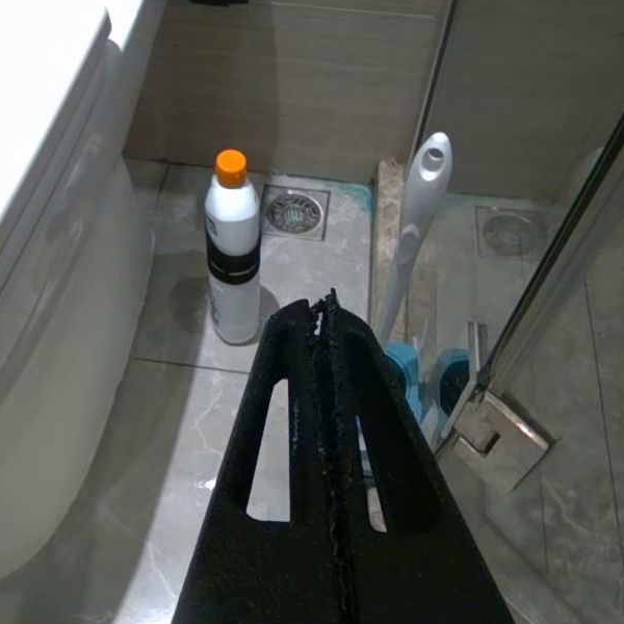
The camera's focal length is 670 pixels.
(1) From this photo, how wide is the cleaner located at (233,252)? (in cm)
Solution: 6.1
(2) Which of the two, the cleaner located at (233,252) or the toilet brush located at (413,232), is further from the camera?
Solution: cleaner
